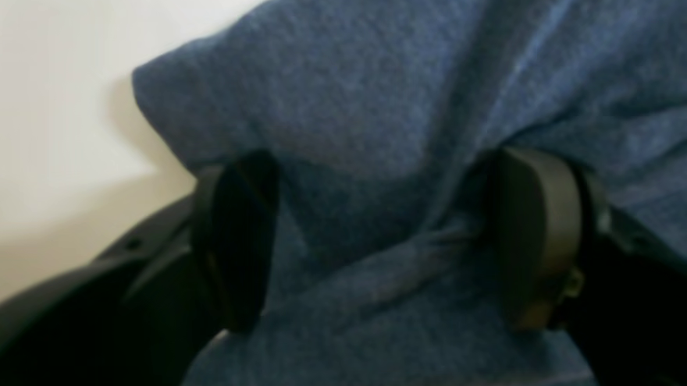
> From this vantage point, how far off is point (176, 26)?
about 13.7 centimeters
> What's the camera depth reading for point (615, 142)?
about 9.8 centimeters
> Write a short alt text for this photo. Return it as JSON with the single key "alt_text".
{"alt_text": "Close-up of rumpled blue fabric between two dark gripper fingers, with a pale surface behind it"}
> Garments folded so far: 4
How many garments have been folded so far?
4 garments
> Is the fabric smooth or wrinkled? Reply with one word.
Wrinkled
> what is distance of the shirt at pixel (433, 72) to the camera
about 10.2 centimeters
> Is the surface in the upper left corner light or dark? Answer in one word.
Light
